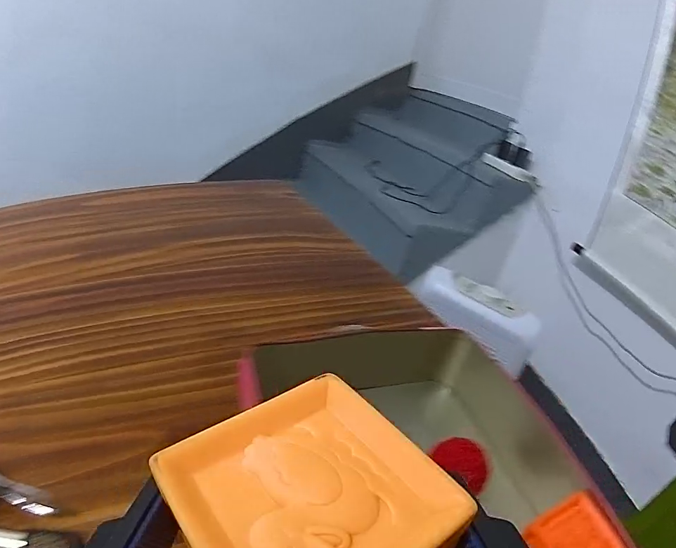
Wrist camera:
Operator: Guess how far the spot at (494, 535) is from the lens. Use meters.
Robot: Depth: 0.075 m.
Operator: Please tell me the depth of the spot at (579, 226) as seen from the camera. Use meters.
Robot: Estimated at 1.132 m.
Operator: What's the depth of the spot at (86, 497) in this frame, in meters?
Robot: 0.194 m.
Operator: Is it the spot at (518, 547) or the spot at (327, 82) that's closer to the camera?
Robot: The spot at (518, 547).
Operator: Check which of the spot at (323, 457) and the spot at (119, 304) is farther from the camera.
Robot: That's the spot at (119, 304).
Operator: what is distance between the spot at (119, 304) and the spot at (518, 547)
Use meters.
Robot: 0.379 m or so.
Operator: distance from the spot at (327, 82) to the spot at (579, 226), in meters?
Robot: Just about 1.217 m.
